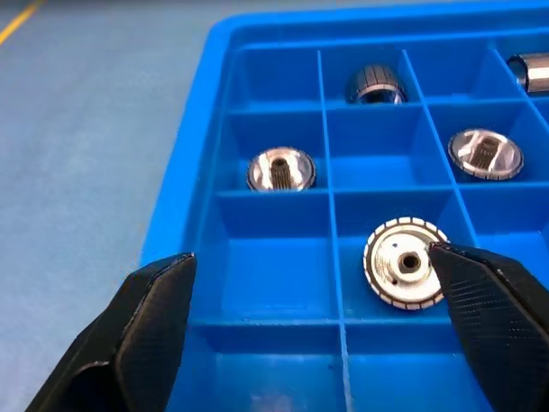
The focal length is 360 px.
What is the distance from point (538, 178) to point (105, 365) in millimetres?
213

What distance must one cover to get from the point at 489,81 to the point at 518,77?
1.7cm

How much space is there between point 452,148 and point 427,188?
0.139ft

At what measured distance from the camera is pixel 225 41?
215 mm

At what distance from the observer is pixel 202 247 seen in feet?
0.49

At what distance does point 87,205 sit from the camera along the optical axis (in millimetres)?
261

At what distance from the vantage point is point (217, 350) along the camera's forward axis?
0.16 metres

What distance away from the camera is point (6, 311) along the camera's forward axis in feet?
0.69

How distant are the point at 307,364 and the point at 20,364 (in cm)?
15.2

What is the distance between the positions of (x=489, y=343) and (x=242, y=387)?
11.0cm

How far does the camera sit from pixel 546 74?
0.682 ft

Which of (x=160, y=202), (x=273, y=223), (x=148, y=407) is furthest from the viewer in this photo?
(x=273, y=223)

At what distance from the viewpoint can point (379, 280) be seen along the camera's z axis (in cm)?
15.6

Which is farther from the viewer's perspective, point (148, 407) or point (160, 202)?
point (160, 202)

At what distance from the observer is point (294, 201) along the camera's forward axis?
0.567 ft

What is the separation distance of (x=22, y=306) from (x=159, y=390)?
188mm

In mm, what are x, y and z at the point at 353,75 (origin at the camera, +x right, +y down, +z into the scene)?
(51, -84, 229)

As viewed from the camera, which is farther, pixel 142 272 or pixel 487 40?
pixel 487 40

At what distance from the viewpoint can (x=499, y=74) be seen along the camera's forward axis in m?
0.21

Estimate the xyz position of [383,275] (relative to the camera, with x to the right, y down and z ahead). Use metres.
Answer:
(0.048, 0.031, 0.156)

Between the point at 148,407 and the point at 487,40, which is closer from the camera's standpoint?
the point at 148,407

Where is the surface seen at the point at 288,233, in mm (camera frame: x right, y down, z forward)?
(7, 15, 193)

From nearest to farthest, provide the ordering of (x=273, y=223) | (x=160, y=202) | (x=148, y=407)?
(x=148, y=407) → (x=160, y=202) → (x=273, y=223)
